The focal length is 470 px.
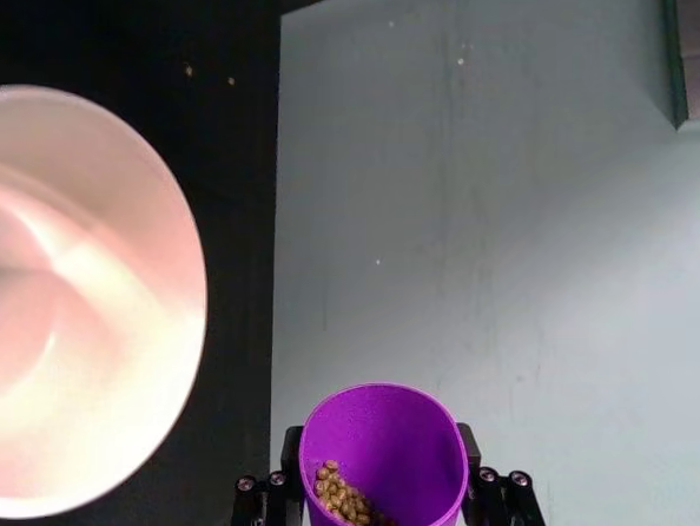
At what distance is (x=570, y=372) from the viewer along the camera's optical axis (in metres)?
0.649

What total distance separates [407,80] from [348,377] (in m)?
0.496

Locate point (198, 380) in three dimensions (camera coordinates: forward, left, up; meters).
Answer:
(0.352, 0.116, -0.090)

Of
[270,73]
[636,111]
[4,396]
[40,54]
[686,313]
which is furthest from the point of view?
[636,111]

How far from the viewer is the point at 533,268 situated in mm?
681

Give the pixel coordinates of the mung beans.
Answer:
[347,499]

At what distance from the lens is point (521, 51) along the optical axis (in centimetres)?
73.1

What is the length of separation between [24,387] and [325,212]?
61.4 cm

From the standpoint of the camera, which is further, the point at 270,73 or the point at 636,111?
the point at 636,111

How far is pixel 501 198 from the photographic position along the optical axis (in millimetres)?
706

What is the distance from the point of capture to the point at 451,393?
2.255ft

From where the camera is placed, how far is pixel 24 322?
0.197 metres

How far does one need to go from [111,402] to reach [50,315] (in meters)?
0.053

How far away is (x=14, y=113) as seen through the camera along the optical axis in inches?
5.37

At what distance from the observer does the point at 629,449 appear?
616mm

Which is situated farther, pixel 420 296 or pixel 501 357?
pixel 420 296

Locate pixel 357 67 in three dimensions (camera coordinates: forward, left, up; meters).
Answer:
(0.803, -0.013, 0.336)

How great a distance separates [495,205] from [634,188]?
0.191 m
